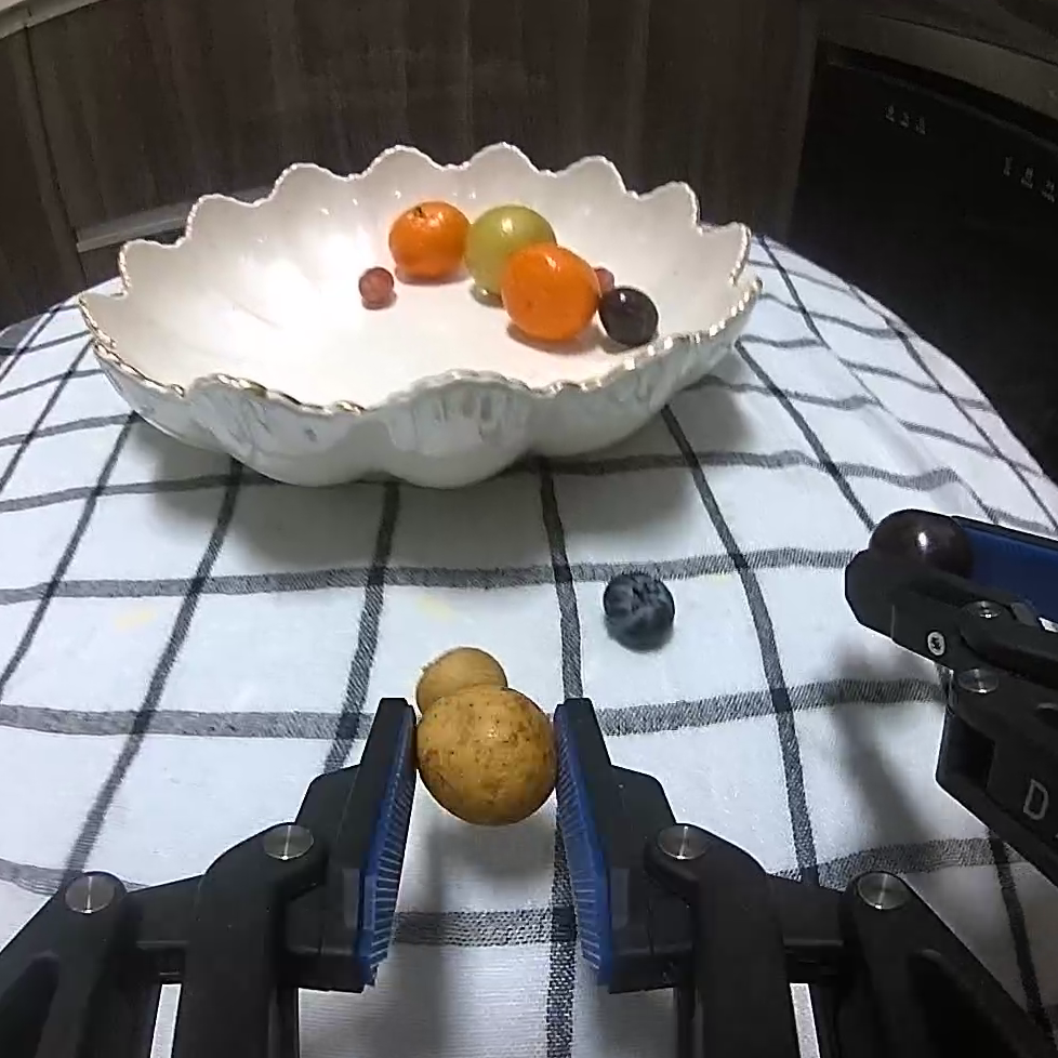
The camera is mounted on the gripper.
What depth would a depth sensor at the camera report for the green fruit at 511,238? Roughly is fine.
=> Approx. 301 mm
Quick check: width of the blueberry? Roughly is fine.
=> Approx. 21 mm
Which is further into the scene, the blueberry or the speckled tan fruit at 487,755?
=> The blueberry
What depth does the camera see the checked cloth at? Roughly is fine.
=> Approx. 191 mm
